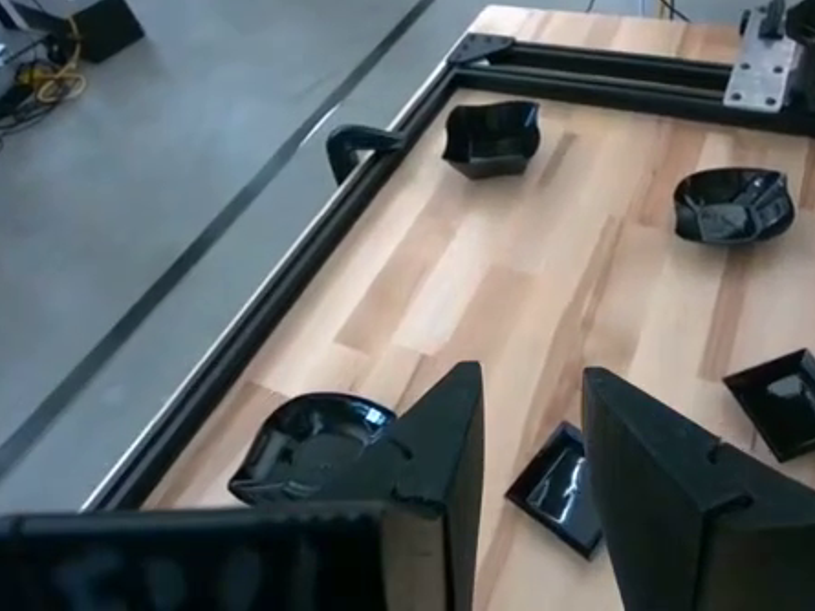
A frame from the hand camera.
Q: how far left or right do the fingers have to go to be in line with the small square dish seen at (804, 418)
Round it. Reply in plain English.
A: 19 centimeters right, approximately.
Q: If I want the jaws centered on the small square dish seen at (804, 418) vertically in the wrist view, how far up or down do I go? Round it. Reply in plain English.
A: Target offset 15 centimeters down.
